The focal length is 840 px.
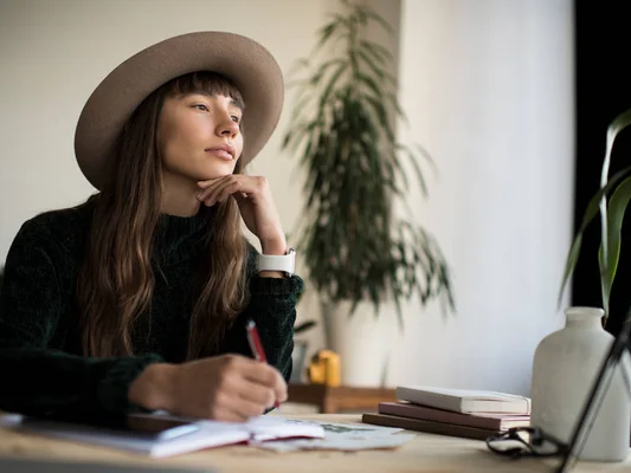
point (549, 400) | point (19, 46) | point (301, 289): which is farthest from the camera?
point (19, 46)

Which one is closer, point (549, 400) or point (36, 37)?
point (549, 400)

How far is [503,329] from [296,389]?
3.04ft

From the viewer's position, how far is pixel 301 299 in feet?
12.8

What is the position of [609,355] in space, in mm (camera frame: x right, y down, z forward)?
(259, 105, 748)

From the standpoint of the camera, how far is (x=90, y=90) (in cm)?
346

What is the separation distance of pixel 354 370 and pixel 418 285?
0.42 metres

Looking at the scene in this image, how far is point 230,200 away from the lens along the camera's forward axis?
1647mm

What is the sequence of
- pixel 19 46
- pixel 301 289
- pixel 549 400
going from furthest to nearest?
pixel 19 46, pixel 301 289, pixel 549 400

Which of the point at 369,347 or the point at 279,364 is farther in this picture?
the point at 369,347

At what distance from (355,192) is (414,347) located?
78 centimetres

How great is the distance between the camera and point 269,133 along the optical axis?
180 centimetres

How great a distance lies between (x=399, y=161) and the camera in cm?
370

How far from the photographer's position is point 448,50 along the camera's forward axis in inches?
145

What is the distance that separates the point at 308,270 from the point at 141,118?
2.32m

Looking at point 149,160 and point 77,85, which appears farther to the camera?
point 77,85

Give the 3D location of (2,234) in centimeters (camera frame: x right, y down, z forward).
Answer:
(-121, -1, 325)

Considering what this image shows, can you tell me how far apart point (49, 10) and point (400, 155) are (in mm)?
1604

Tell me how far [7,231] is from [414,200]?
1719 millimetres

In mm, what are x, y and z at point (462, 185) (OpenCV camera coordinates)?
(623, -219, 3586)

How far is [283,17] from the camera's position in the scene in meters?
3.99

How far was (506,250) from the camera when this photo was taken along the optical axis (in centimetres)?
346

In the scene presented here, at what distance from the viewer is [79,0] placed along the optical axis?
3478mm
